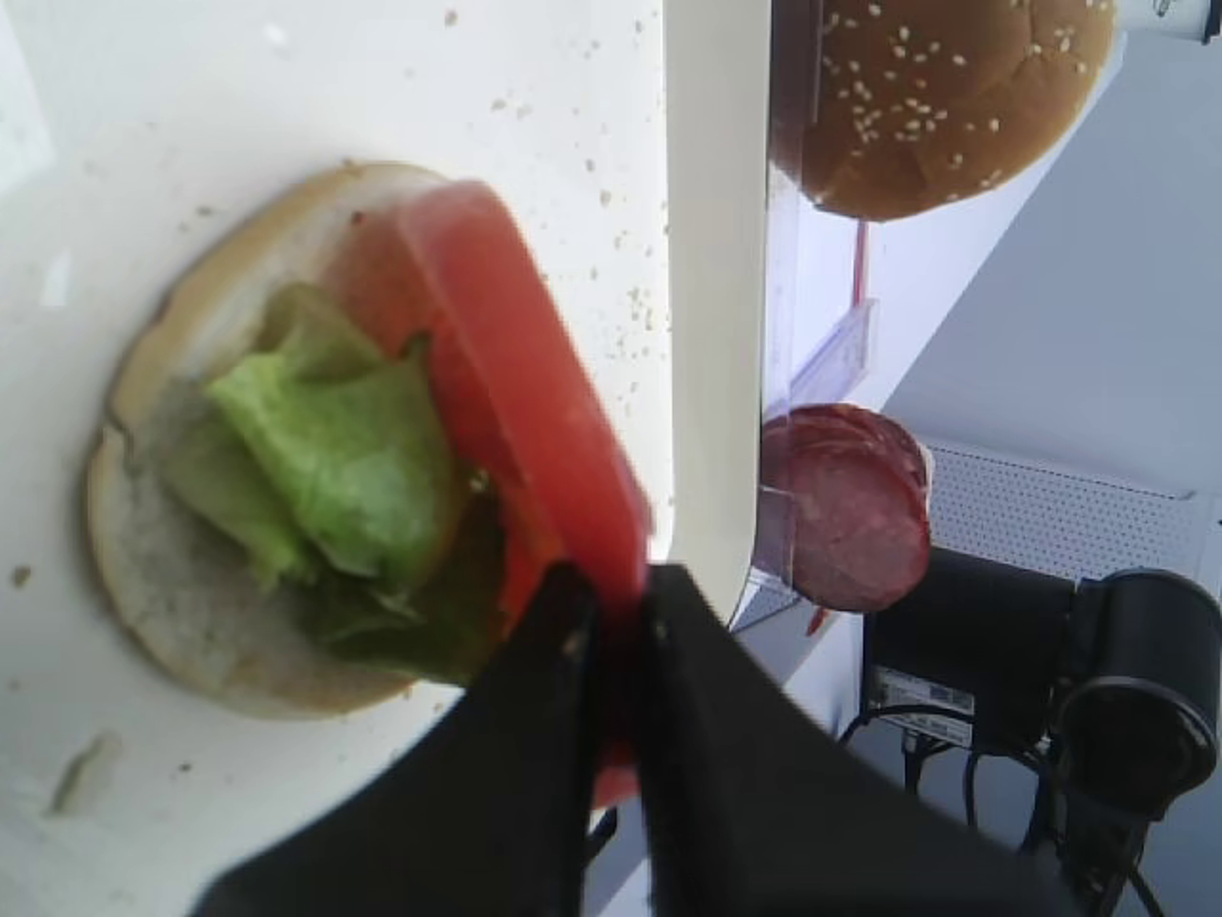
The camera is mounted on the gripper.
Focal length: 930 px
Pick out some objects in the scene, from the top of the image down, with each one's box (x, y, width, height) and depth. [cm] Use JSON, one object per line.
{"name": "sesame burger bun", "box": [802, 0, 313, 220], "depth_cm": 22.6}
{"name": "white cutting board", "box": [0, 0, 674, 917], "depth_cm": 11.6}
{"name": "clear plastic container", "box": [754, 2, 120, 590], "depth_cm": 38.7}
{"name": "sesame burger bun", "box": [86, 164, 355, 554], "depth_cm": 12.6}
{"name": "green lettuce leaf", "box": [256, 283, 130, 99], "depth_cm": 12.0}
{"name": "green lettuce leaf", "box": [208, 329, 262, 265], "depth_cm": 11.7}
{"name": "salami slice", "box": [790, 403, 138, 88], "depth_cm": 30.0}
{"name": "green lettuce leaf", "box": [162, 416, 159, 174], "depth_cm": 11.8}
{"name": "salami slice", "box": [760, 422, 132, 69], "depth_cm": 28.2}
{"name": "salami slice", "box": [790, 447, 140, 164], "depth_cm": 28.6}
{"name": "green lettuce leaf", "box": [302, 495, 202, 191], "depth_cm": 12.9}

